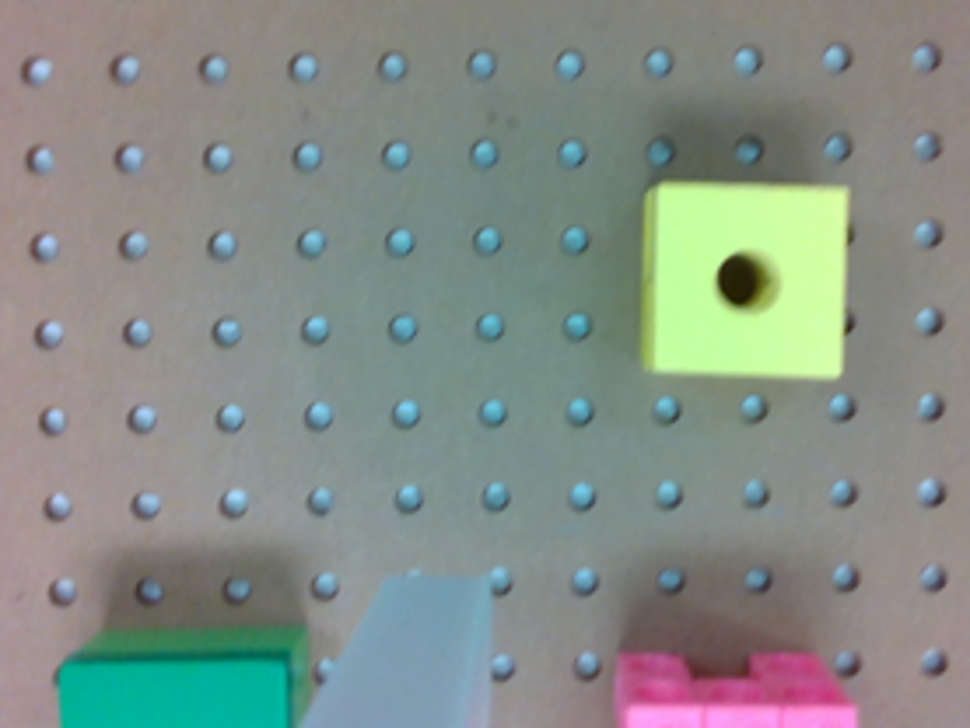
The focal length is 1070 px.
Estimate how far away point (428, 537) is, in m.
0.313
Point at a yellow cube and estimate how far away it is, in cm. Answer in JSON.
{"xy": [744, 257], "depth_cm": 29.5}
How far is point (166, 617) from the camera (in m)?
0.314
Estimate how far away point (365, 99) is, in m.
0.307
